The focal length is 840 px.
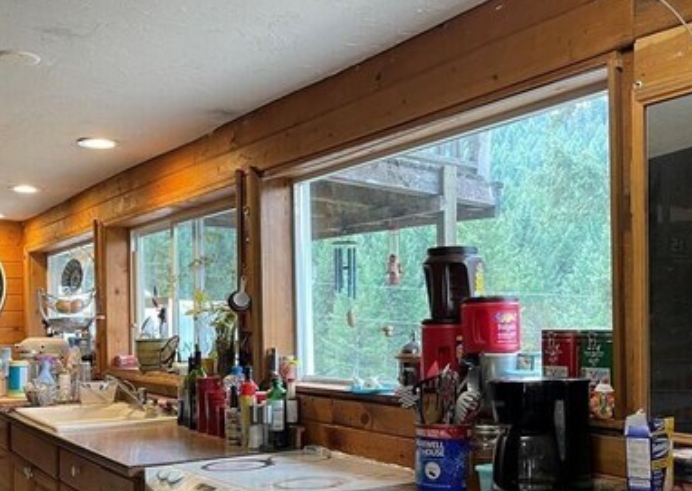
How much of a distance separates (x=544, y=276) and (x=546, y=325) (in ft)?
0.42

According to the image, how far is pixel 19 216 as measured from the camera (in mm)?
6019

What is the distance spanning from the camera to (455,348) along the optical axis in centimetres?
216

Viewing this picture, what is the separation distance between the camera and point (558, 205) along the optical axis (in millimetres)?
2150

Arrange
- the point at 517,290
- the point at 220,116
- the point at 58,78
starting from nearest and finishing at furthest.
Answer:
the point at 517,290
the point at 58,78
the point at 220,116

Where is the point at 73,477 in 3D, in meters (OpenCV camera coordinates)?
(-1.01, 0.86, 3.04)

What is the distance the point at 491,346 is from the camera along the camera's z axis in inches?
79.5

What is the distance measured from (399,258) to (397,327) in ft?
0.73

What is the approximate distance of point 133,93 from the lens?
2.93 m

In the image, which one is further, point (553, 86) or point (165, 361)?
point (165, 361)

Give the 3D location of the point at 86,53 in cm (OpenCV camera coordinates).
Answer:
(-77, -57, 250)

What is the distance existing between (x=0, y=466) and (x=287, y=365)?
6.97ft

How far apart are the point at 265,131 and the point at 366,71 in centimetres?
64

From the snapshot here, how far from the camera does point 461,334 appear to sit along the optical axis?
2.15 metres

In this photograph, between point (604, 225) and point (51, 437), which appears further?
point (51, 437)

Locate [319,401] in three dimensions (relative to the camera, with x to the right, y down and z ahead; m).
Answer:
(-0.09, 0.53, 2.82)

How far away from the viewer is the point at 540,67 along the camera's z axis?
1993mm

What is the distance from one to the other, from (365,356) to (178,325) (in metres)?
1.78

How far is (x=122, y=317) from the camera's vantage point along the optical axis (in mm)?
4777

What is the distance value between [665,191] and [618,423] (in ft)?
1.61

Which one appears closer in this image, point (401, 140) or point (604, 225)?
point (604, 225)

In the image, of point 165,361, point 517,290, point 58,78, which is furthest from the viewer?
point 165,361

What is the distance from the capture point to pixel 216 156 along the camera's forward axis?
347 cm
